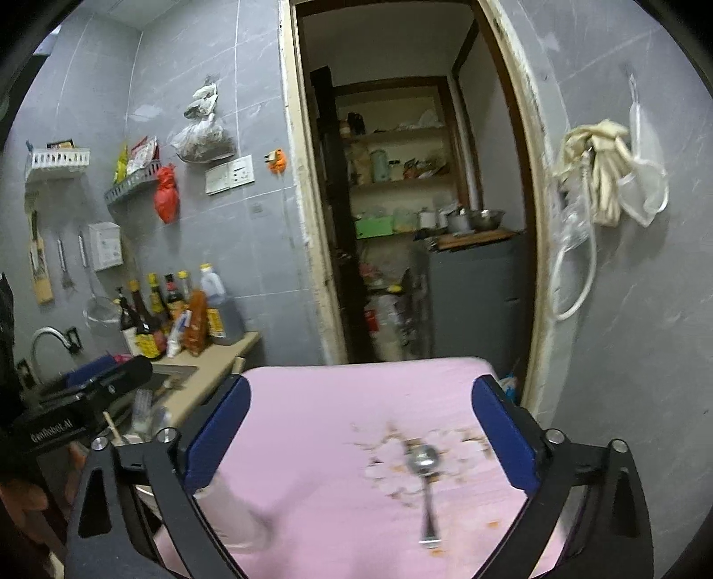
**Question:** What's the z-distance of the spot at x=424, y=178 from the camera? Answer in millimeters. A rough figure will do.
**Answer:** 1823

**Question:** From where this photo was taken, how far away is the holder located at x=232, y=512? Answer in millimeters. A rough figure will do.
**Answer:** 188

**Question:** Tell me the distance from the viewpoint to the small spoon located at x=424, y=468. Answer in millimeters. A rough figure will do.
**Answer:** 301

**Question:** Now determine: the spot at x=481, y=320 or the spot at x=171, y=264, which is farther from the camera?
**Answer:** spot at x=481, y=320

